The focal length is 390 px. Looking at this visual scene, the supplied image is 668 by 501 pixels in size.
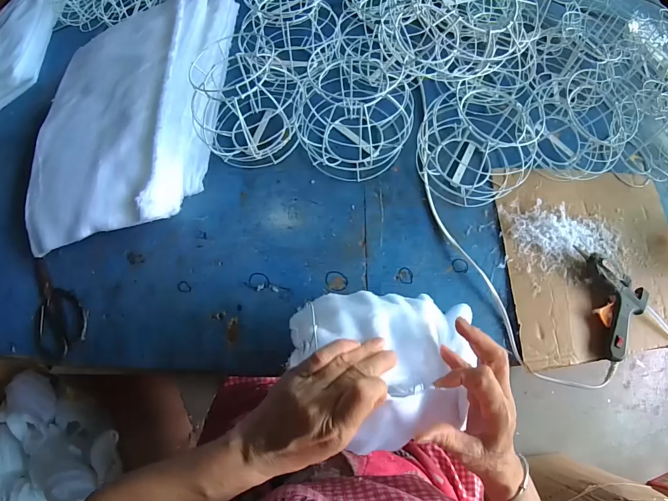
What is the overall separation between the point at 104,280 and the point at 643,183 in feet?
2.656

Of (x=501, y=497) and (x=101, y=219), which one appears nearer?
(x=501, y=497)

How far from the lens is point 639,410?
3.113 ft

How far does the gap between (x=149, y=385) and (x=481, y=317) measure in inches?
27.75

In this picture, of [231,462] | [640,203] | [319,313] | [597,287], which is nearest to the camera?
[231,462]

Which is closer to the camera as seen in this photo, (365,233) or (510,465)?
(510,465)

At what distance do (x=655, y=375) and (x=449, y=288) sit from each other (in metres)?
1.150

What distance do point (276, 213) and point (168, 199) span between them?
0.138 meters

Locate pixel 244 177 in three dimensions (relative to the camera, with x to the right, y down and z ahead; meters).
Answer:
(-0.117, -0.095, 0.496)

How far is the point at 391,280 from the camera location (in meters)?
0.449

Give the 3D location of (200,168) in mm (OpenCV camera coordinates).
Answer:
(-180, -111, 496)

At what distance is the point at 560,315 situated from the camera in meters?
0.416

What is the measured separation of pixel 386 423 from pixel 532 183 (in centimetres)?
38.2

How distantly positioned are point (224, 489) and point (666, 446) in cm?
147.4

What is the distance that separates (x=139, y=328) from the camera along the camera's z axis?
44.6cm

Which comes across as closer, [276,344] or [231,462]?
[231,462]

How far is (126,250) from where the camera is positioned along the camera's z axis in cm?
47.7

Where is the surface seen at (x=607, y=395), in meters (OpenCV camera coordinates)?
(0.874, 0.459, 0.970)

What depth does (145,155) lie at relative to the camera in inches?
16.96

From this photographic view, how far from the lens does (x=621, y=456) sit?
2.921 ft

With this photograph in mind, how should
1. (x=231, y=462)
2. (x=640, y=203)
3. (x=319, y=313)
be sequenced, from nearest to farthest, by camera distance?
(x=231, y=462), (x=319, y=313), (x=640, y=203)

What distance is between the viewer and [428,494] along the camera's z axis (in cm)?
29.9

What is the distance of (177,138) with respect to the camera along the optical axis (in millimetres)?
465
